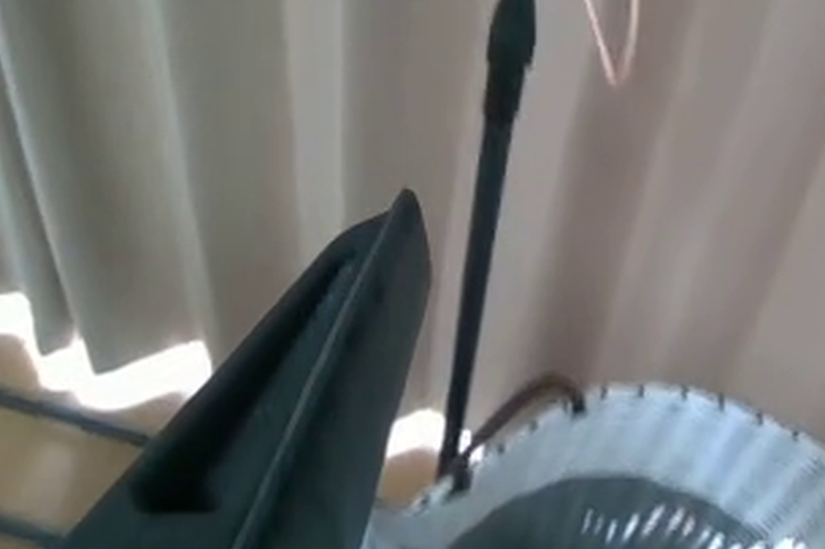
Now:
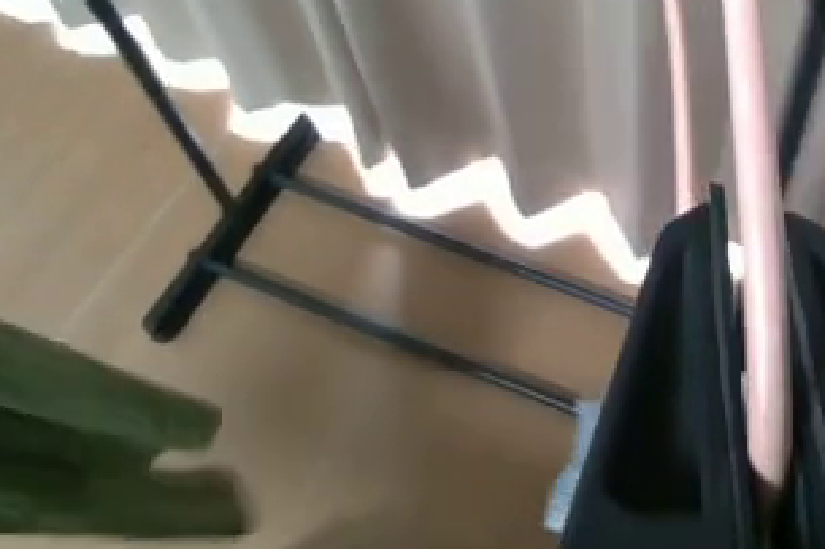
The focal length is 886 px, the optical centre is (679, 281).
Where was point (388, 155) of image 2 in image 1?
[72, 338]
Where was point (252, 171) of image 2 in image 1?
out of view
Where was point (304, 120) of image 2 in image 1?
out of view
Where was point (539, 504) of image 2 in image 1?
out of view
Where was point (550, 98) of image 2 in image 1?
[254, 272]
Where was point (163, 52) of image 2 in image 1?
out of view
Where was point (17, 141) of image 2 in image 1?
out of view
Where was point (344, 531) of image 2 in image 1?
out of view
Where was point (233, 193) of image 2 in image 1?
out of view
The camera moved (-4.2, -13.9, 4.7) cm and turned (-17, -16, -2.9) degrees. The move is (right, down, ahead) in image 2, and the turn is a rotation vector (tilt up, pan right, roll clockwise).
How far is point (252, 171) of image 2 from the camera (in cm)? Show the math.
Same point in image 1: out of view, so can't triangulate
Depth by eye ≈ 126.9 cm
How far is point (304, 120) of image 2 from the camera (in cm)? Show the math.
Same point in image 1: out of view, so can't triangulate
Depth by eye ≈ 130.2 cm
